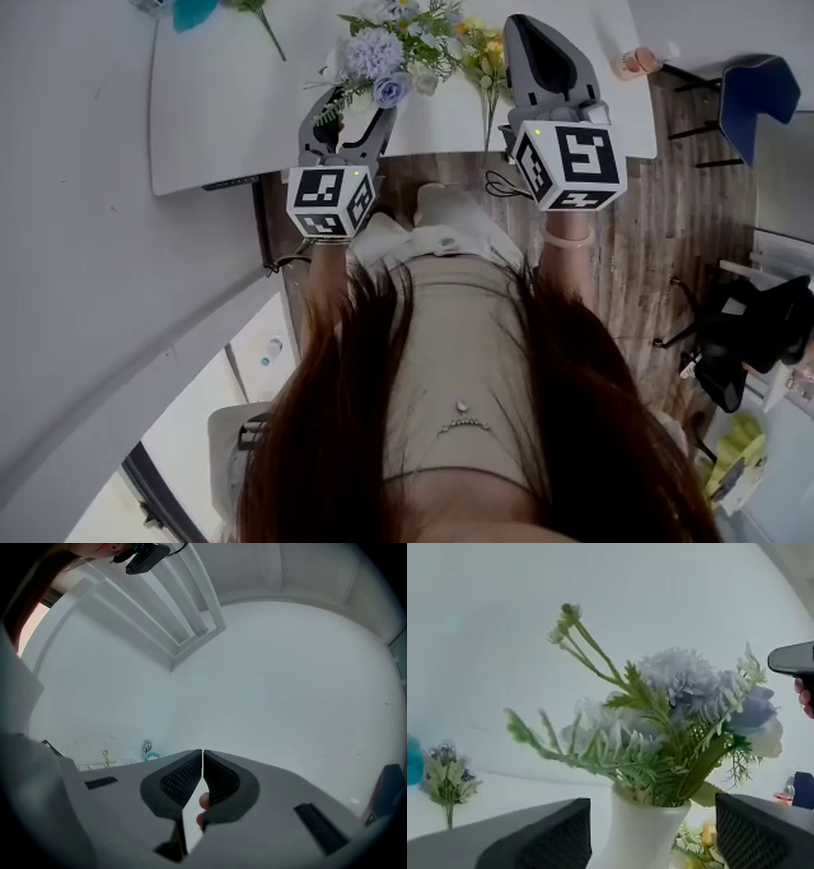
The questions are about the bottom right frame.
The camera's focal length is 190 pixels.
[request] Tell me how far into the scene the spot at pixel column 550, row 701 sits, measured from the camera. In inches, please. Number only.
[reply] 23.7
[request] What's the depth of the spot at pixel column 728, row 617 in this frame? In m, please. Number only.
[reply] 0.833
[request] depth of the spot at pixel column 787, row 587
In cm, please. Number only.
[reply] 111.9
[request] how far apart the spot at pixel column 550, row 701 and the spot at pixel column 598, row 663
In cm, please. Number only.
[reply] 20.3
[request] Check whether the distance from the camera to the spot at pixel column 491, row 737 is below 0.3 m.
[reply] No.
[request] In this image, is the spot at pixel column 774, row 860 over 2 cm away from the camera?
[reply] Yes.
